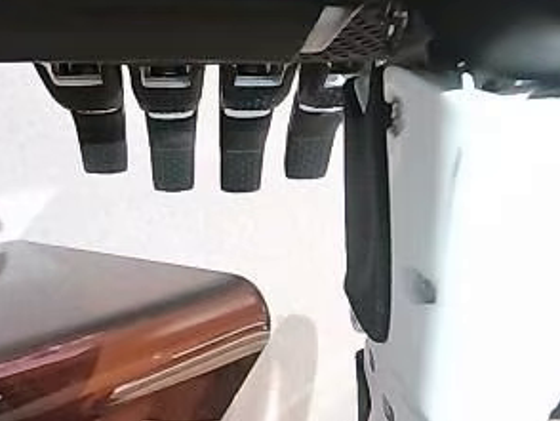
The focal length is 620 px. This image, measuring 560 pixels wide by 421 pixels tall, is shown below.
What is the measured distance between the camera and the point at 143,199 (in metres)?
0.766

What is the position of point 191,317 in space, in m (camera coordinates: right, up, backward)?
(-0.052, -0.062, -0.349)

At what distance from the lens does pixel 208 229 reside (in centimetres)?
83.5

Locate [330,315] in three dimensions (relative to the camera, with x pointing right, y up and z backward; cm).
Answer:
(7.7, -16.8, -98.9)

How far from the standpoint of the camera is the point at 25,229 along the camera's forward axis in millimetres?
651

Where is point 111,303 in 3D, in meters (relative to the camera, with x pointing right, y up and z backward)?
(-0.100, -0.055, -0.350)

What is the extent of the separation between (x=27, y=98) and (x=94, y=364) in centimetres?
46.6

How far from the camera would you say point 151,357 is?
321mm

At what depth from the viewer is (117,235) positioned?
734 mm

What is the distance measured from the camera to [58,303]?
357mm

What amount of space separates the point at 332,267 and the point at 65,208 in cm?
46.8

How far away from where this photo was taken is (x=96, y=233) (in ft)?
2.342

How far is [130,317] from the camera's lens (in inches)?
12.97

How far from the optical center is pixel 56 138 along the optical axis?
68.7cm
